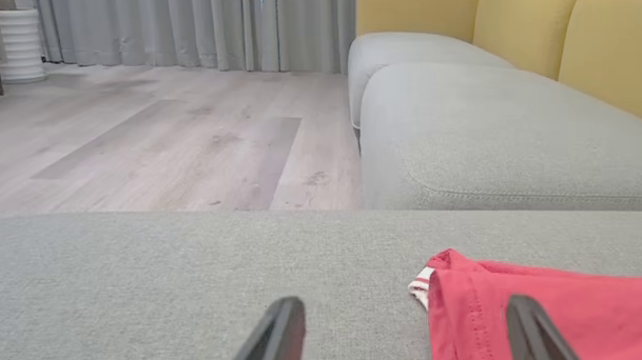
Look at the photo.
* **distant one of pixel (491, 320), pixel (43, 151):** pixel (43, 151)
* **further back: pixel (422, 173) or pixel (290, 339):** pixel (422, 173)
* **camera range to pixel (77, 120):** 2.31 m
* **camera proximity pixel (94, 100) vs pixel (543, 60):** pixel (543, 60)
* **spatial distance pixel (543, 60) to pixel (94, 100):** 2.03 m
